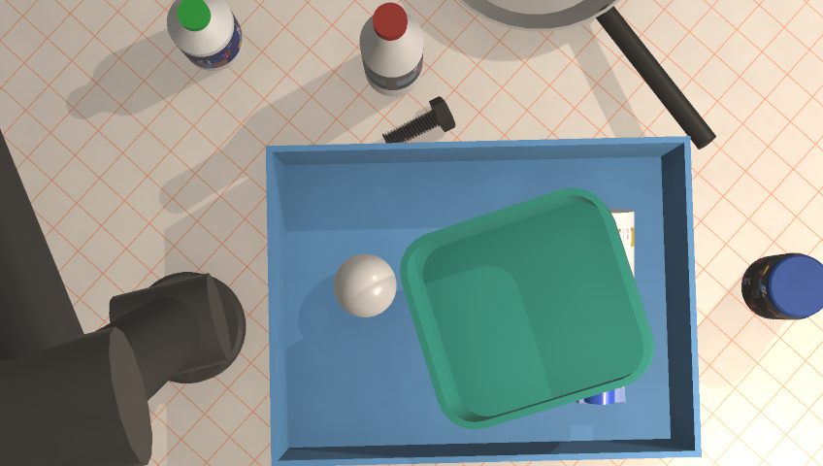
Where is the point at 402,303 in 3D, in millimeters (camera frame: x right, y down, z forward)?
(-9, 72, 1363)

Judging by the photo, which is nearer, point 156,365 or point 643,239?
point 156,365

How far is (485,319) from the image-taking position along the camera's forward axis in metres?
1.266

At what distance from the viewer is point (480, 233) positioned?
4.174 feet

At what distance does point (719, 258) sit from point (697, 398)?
0.187 m

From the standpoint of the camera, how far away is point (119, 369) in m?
0.790

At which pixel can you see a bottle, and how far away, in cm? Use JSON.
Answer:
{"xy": [206, 32], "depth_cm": 127.1}

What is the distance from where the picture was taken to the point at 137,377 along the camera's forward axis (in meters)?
0.832

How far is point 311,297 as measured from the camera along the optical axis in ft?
4.473

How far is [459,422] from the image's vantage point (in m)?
1.193

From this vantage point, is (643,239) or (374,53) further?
(643,239)

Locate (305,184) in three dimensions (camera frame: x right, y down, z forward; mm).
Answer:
(-109, -49, 1370)

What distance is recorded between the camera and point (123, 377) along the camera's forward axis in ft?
2.609

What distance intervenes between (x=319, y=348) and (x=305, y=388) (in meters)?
0.044

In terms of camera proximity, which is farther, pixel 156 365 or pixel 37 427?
pixel 156 365

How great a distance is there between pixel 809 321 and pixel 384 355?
1.433 feet

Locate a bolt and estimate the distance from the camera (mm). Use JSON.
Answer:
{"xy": [424, 122], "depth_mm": 1356}

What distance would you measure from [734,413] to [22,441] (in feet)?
2.679

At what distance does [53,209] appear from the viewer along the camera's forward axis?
1.371 m
